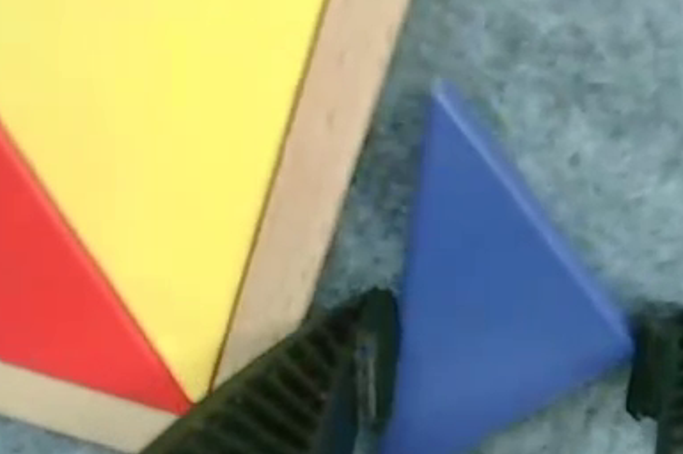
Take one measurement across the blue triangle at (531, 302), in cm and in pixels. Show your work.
True span ≈ 3.2 cm
Endpoints: (404, 285), (623, 315)
Span in pixels = √((623 - 404)² + (315 - 285)²) = 221 px
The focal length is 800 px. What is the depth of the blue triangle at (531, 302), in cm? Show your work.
Depth = focal length × true span / span in pixels = 800 × 3.2 / 221 = 11.6 cm
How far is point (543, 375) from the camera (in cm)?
11.6
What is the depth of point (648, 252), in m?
0.116
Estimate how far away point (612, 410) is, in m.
0.125
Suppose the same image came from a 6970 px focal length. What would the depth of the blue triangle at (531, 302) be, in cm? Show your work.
Depth = focal length × true span / span in pixels = 6970 × 3.2 / 221 = 100.9 cm
